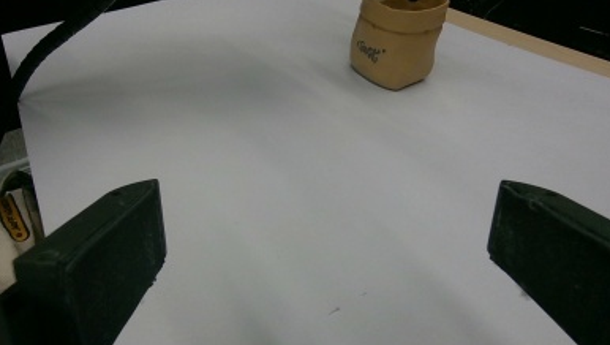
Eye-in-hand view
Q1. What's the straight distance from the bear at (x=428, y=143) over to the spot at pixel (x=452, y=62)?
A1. can't see any bear

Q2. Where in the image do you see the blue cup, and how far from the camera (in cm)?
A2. not in this picture

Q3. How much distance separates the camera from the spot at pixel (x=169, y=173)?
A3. roughly 25.4 centimeters

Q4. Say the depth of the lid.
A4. no lid visible

